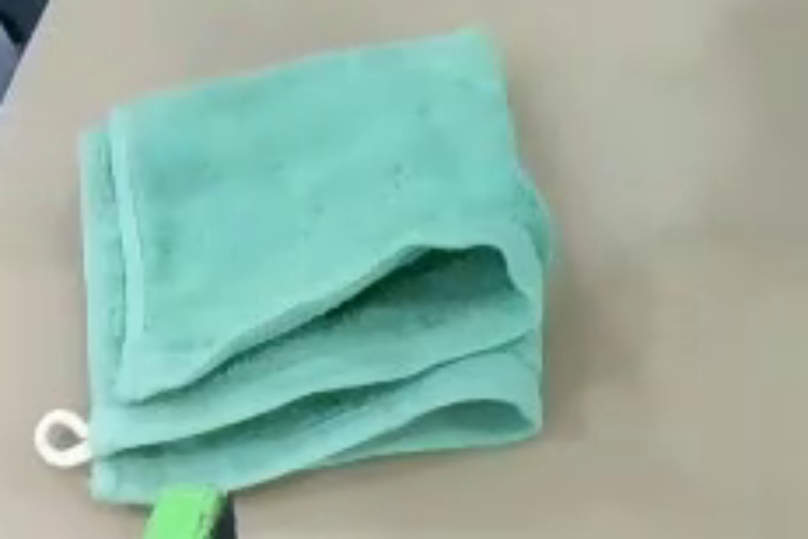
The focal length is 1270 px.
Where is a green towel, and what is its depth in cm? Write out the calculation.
Pixel: (313, 232)
Opposite edges: (89, 303), (552, 225)
Size in the image = √((552 − 89)² + (303 − 225)²) = 470 px
True size ≈ 17.6 cm
Depth = focal length × true size ÷ size in the image = 1270 × 17.6 ÷ 470 = 47.6 cm
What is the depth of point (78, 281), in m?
0.488
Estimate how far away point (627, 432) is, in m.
0.432
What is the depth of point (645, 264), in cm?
47.4
